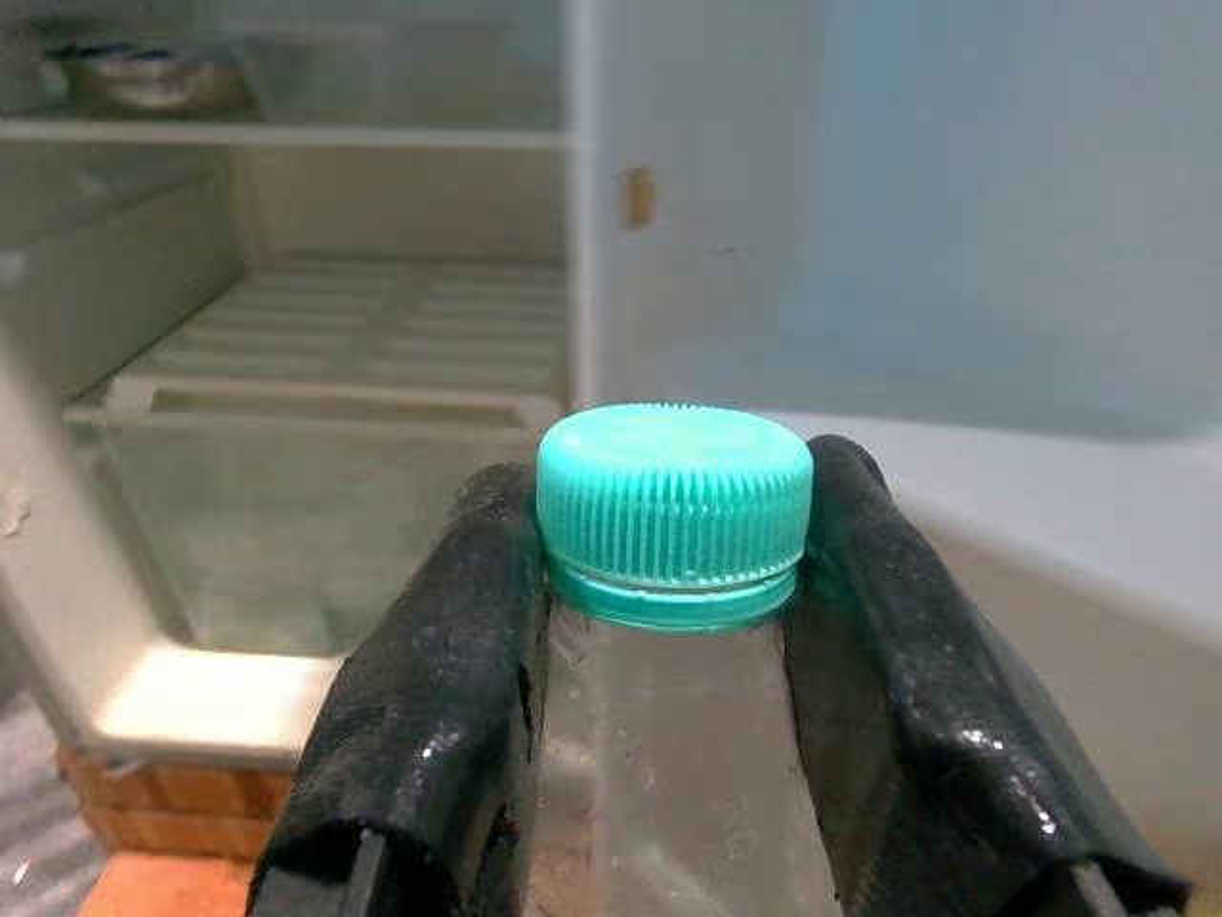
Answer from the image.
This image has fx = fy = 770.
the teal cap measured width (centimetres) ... 2.8
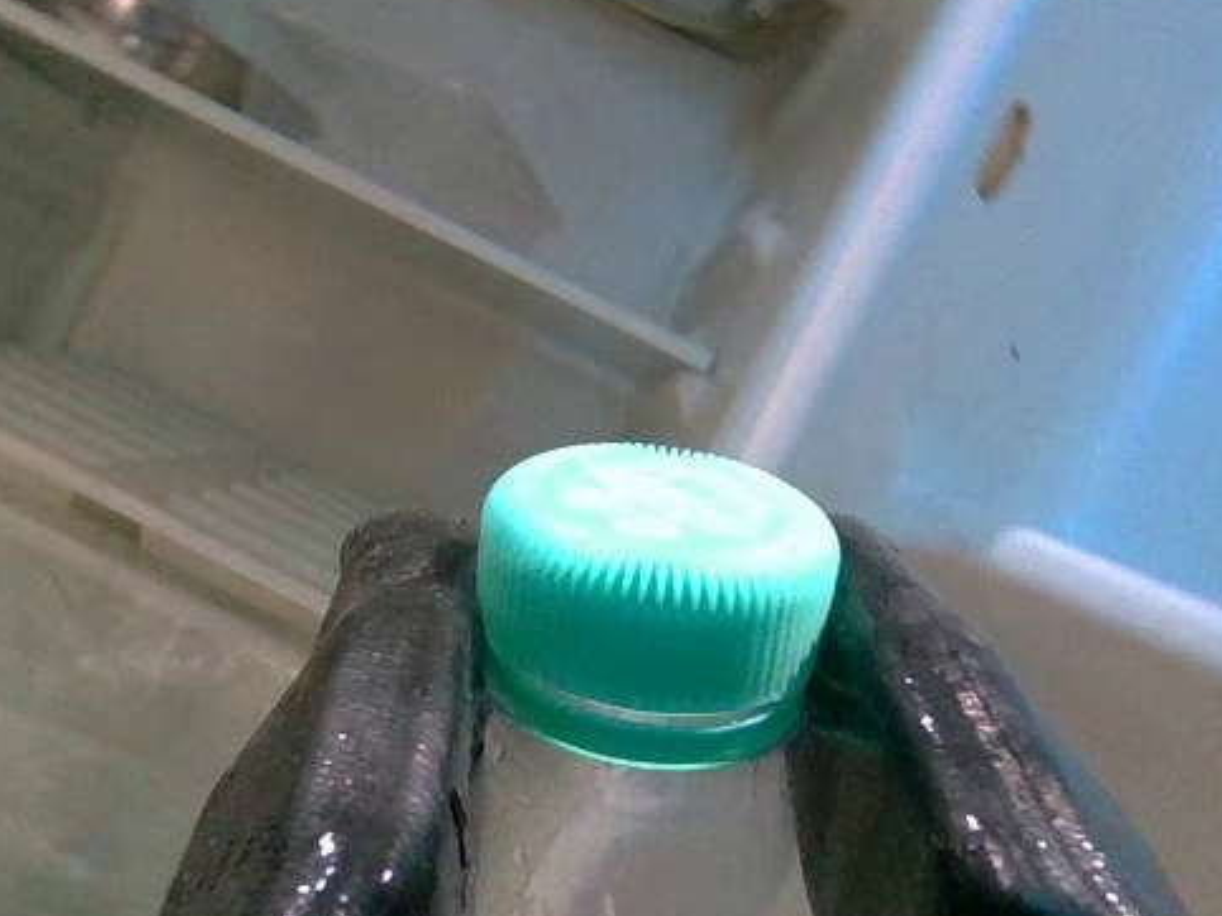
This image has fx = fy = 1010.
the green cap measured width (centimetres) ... 2.7
